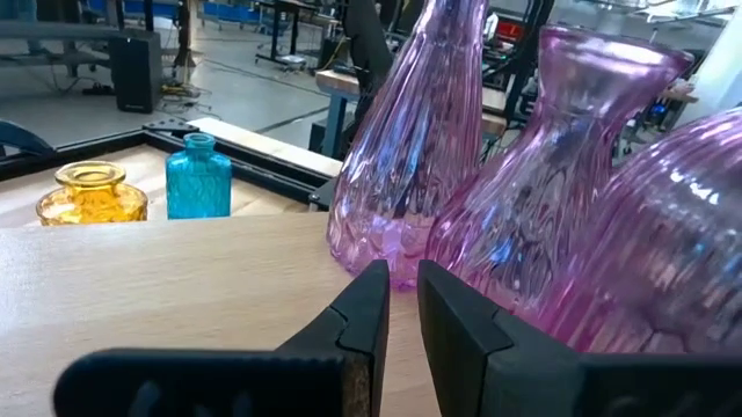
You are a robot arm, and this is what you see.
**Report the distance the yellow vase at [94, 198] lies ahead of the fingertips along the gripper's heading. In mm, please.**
178 mm

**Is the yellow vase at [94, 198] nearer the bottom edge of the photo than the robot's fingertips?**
no

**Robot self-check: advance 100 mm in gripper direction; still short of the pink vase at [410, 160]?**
no

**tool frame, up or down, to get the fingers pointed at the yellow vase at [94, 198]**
down

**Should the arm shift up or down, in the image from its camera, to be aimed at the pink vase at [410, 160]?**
up

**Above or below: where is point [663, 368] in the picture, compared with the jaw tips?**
below

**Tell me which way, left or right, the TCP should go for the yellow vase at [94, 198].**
left

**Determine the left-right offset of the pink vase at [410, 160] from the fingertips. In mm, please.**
5 mm to the right

